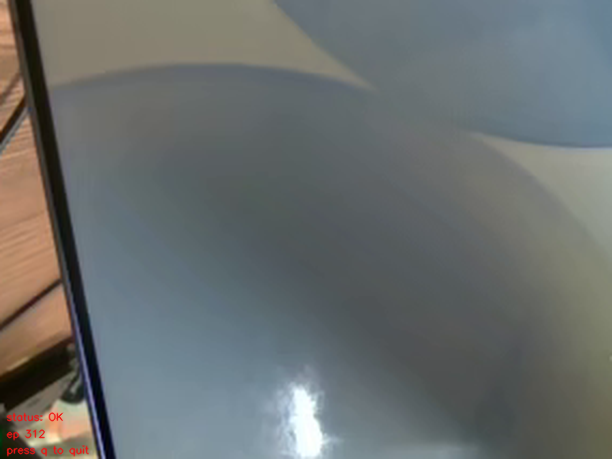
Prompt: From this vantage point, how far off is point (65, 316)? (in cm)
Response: approximately 56.0cm

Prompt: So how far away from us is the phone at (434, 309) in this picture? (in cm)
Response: approximately 7.4cm

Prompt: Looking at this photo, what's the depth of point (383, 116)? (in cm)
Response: approximately 6.8cm

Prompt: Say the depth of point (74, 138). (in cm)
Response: approximately 7.4cm

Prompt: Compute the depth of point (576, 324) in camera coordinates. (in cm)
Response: approximately 7.1cm

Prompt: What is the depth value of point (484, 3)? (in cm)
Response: approximately 6.3cm

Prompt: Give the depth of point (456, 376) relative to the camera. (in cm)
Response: approximately 7.6cm

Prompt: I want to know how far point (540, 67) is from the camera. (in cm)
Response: approximately 6.3cm

